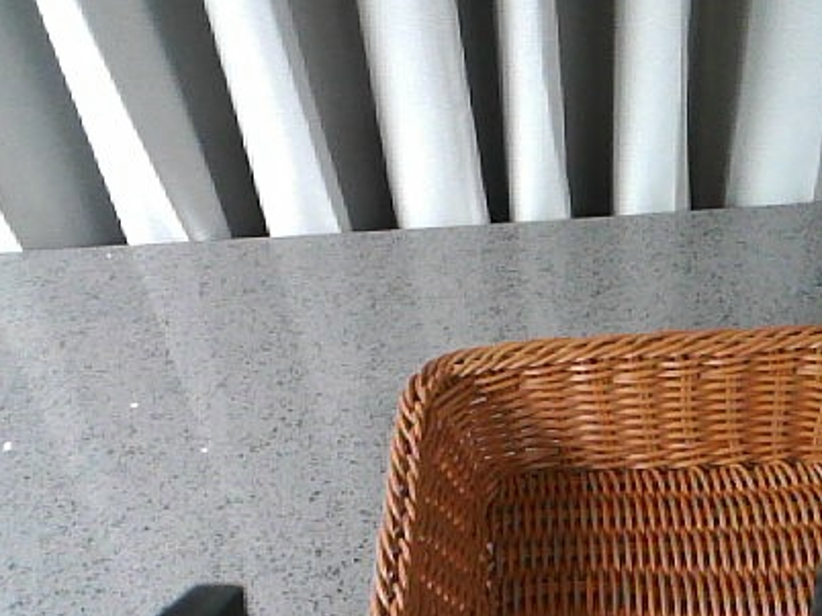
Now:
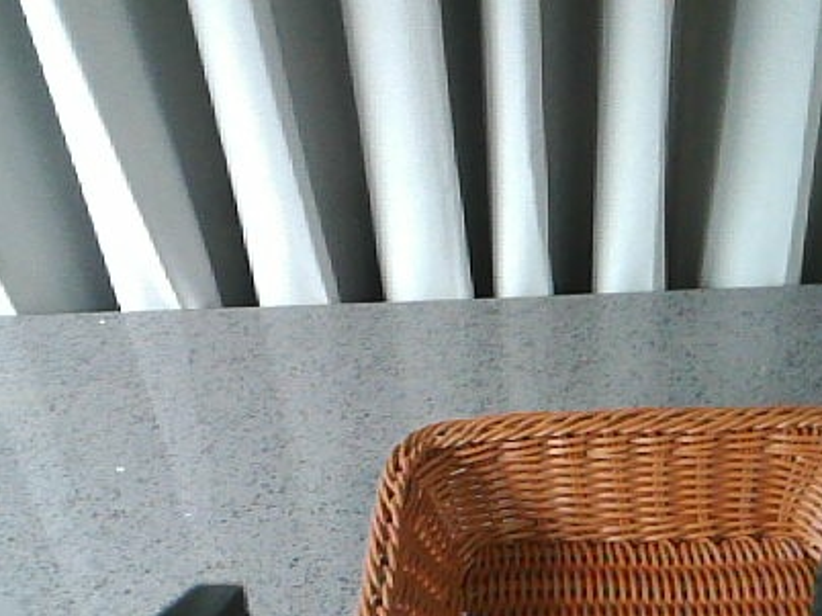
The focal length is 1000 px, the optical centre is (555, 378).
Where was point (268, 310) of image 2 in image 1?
[279, 240]
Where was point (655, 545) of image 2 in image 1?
[684, 471]
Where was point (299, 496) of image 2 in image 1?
[316, 429]
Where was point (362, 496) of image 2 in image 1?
[381, 427]
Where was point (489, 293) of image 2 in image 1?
[505, 218]
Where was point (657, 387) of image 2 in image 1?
[682, 310]
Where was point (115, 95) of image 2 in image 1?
[110, 15]
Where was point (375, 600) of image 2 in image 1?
[396, 533]
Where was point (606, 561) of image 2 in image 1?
[633, 489]
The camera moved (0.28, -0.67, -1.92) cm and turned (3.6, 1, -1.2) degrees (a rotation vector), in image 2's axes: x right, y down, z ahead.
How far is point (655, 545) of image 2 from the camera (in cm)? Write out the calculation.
In image 1: (684, 471)
Lens distortion: small
With the camera's turn undone = (684, 471) rotated by (-3.6, -1, 1.2) degrees = (665, 537)
Shift in x = 665 - 655 = 10 px
Pixels from centre = 665 - 555 = 110 px
Depth = (focal length × move right - pixels from centre × move ahead) / shift = (1000 × 0.28 - 110 × (-1.92)) / 10 = (280 - (-211.2)) / 10 = 491.2 / 10 = 49.1 cm
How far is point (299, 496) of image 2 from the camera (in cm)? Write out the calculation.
In image 1: (316, 429)
Lens distortion: small
With the camera's turn undone = (316, 429) rotated by (-3.6, -1, 1.2) degrees = (295, 487)
Shift in y = 487 - 496 = -9 px, too small to triangulate
Depth ≈ 55.3 cm
